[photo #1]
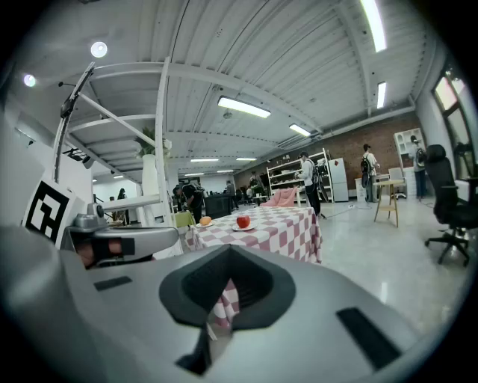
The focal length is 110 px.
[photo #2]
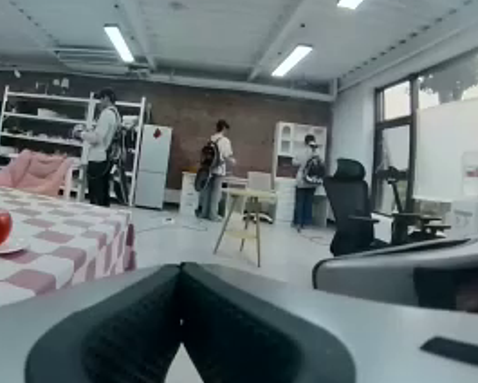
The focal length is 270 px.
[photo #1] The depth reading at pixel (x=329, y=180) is 11.6ft.
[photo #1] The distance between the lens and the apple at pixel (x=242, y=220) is 2.1ft.
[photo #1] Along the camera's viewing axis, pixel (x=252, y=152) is 16.9ft out.
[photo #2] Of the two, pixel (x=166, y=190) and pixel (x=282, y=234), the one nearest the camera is pixel (x=282, y=234).
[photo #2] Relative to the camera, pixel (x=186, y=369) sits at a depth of 4.0ft.
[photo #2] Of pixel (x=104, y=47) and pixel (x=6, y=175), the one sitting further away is pixel (x=104, y=47).
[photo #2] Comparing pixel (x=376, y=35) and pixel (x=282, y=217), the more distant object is pixel (x=282, y=217).
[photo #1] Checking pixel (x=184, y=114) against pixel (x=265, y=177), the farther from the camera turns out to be pixel (x=265, y=177).
